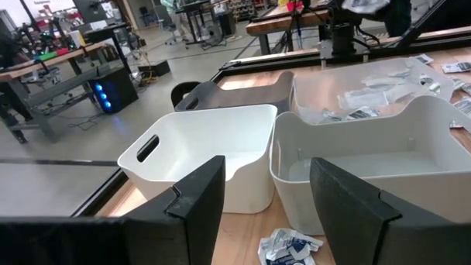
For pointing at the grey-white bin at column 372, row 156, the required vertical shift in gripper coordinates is down.
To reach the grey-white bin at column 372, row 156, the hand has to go right.
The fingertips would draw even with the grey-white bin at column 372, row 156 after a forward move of 0.218 m.
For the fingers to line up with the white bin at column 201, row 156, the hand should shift 0.097 m to the left.
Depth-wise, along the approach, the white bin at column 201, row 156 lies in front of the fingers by 0.301 m.
